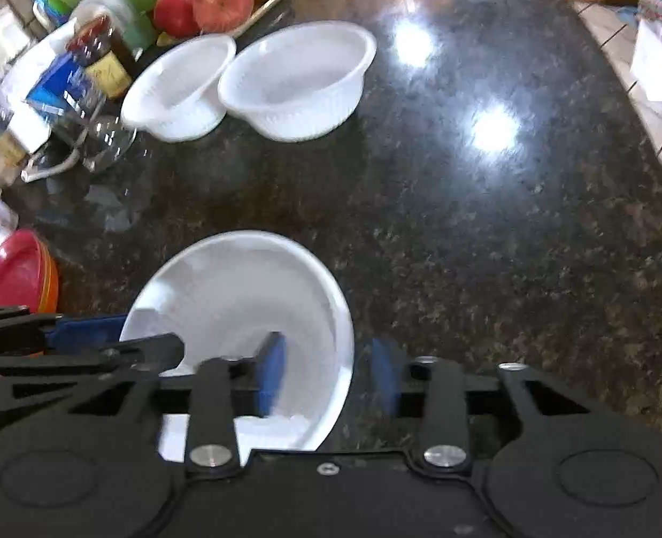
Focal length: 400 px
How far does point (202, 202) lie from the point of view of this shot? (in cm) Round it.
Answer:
32 centimetres
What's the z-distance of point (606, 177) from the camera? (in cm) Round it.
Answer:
22 centimetres
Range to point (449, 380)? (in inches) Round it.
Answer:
3 inches
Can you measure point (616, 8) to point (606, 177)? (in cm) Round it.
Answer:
285 centimetres
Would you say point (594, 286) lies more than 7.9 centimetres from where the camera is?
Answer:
yes
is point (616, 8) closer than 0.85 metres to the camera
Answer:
no
